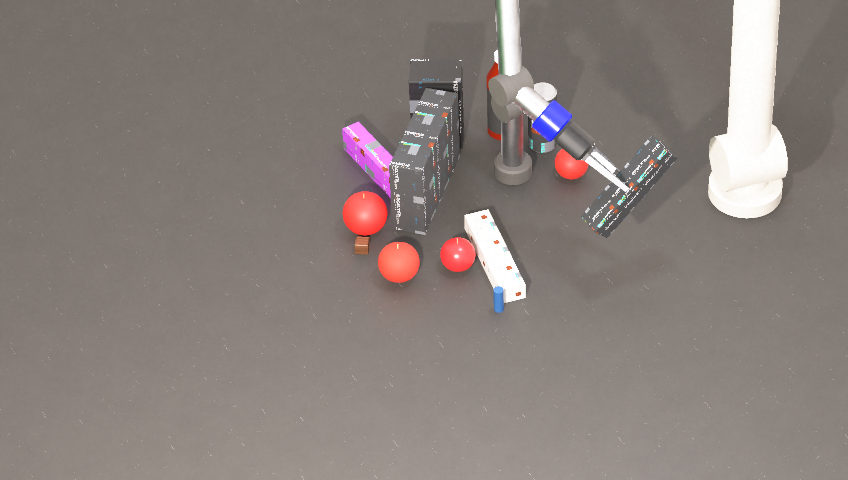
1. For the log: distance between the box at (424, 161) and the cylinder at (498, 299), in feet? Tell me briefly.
About 0.9ft, straight-line.
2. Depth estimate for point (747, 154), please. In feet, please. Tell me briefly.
Approximately 12.9ft.
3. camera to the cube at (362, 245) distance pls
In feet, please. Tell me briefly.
13.0ft.
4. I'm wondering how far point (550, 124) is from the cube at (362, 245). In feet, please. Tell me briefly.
Estimated: 1.4ft.
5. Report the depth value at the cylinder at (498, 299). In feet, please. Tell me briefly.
Roughly 12.6ft from the viewpoint.
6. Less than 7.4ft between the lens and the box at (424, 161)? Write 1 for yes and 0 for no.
0
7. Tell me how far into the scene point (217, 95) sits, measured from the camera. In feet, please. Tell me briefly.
About 14.1ft from the camera.
